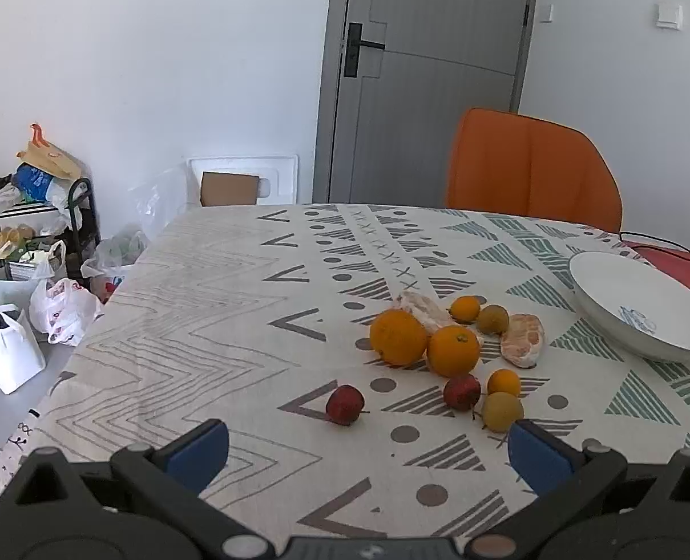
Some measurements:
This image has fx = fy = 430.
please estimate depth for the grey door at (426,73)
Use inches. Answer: 63.6
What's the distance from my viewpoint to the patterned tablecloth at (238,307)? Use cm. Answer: 35.4
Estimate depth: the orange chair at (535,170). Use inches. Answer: 35.6
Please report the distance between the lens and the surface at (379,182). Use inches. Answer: 71.4
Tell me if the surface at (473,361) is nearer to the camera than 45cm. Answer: yes
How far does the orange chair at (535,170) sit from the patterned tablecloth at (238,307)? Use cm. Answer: 81.5
